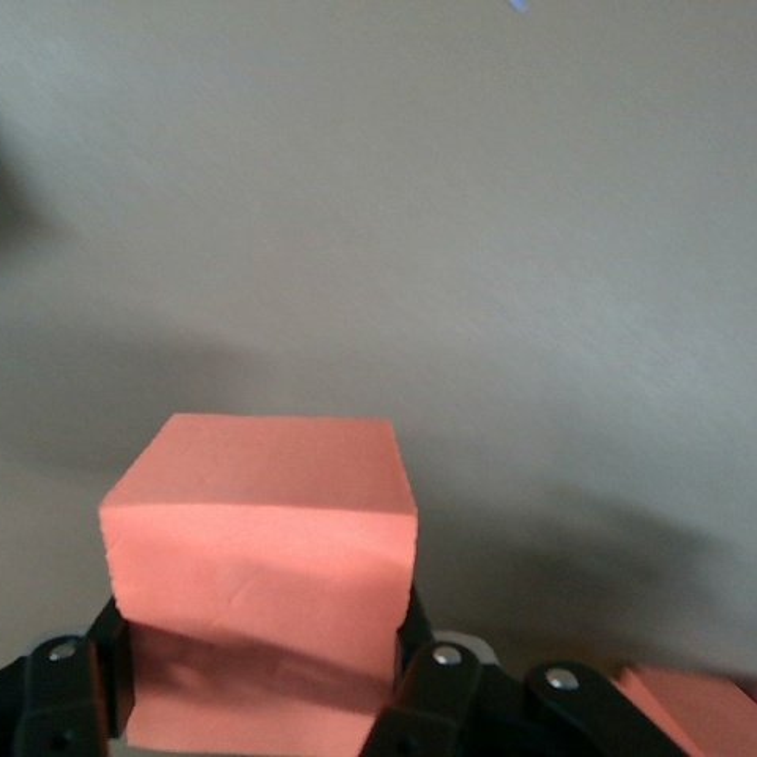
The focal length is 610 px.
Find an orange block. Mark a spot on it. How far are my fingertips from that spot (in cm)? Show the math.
Where the fingertips would meet: pixel (270, 616), depth: about 16.4 cm
Orange block: pixel (261, 535), depth: about 11.6 cm
Forward = object depth - fingertip depth = 11.6 - 16.4 = -4.8 cm
Right of the fingertips: about 0.1 cm
Down from the fingertips: about -3.4 cm
Straight-line distance = sqrt(forward^2 + right^2 + down^2) = sqrt((-4.8)^2 + 0.1^2 + (-3.4)^2) = 5.9 cm
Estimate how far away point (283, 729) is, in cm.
13.1
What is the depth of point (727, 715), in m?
0.27
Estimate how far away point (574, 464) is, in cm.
27.8
